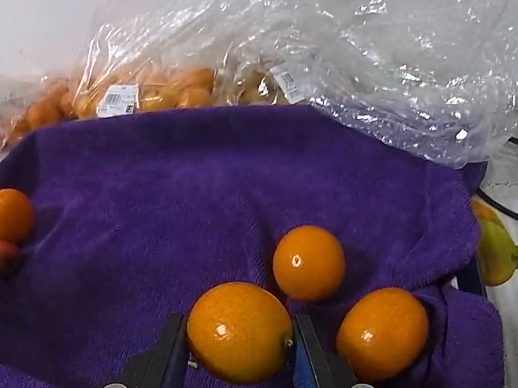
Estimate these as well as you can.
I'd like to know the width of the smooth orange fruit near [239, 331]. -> about 3.4 centimetres
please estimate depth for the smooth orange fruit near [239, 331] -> about 10.5 centimetres
